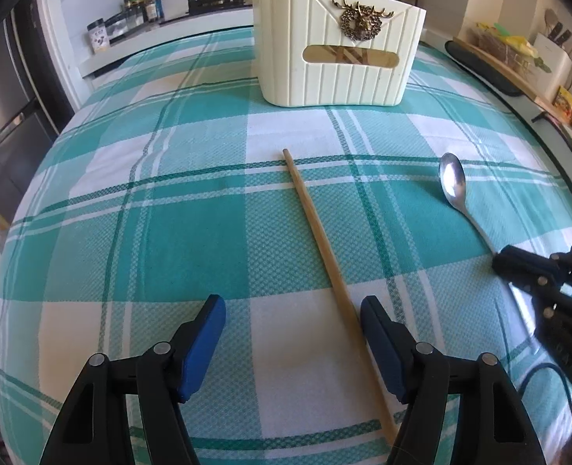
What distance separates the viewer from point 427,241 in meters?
0.138

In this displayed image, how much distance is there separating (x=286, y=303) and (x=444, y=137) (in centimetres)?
23.2

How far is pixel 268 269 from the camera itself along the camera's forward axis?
0.131m

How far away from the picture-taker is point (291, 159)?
0.567 ft

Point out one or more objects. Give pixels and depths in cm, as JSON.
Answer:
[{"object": "wooden chopstick", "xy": [325, 246], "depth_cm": 13.7}, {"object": "metal spoon", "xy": [455, 186], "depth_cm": 14.9}, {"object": "cream utensil holder", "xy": [332, 53], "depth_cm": 16.7}]

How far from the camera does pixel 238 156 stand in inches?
6.97

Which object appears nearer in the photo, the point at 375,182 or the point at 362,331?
the point at 362,331

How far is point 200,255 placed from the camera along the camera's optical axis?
0.134 m

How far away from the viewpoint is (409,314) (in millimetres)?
114

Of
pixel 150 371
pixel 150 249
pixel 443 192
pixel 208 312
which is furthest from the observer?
pixel 443 192

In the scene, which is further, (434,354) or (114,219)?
(114,219)

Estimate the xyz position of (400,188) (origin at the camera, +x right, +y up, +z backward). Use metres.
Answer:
(0.084, 0.033, -0.161)

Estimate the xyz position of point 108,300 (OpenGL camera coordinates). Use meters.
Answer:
(-0.112, -0.042, -0.117)

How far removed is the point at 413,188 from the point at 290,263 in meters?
0.110

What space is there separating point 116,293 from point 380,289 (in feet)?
0.515

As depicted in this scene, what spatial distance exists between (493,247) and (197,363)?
0.671ft

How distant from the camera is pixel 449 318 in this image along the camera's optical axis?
0.111 m

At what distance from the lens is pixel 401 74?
18.7cm
